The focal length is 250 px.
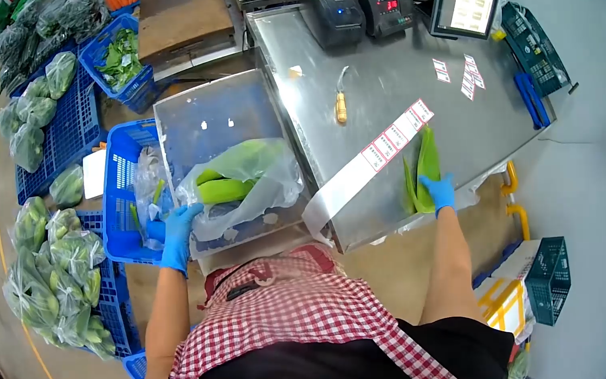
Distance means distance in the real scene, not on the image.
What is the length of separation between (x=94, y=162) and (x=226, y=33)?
1.12 metres

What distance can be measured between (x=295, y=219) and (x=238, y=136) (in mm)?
349

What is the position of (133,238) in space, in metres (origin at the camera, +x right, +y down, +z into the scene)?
(-0.948, 0.283, 1.132)

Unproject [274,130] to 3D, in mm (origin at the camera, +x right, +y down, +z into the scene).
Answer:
(-101, -210, 855)

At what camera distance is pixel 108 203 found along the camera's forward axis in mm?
930

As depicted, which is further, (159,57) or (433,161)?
(159,57)

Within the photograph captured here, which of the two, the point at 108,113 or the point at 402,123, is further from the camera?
the point at 108,113

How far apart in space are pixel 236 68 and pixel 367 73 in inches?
37.96

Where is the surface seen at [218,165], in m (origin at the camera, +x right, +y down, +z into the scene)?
(-0.218, -0.062, 0.613)

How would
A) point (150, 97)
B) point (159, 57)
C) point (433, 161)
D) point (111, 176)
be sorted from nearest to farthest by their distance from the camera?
1. point (433, 161)
2. point (159, 57)
3. point (111, 176)
4. point (150, 97)

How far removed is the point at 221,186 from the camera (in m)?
0.68

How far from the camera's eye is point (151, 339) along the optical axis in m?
0.29

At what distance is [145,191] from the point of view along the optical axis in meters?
1.16

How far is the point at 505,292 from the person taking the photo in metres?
1.09

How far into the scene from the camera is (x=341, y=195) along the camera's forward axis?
0.61 m

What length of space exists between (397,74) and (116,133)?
134.7cm

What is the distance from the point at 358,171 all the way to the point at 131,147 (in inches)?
49.20

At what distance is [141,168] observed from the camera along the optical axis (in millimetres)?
1181

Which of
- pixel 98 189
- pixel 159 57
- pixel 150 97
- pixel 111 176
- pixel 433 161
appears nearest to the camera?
pixel 433 161

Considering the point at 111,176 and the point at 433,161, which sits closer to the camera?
the point at 433,161

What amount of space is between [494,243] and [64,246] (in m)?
2.92

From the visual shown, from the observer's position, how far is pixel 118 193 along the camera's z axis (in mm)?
1024

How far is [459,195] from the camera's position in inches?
39.51
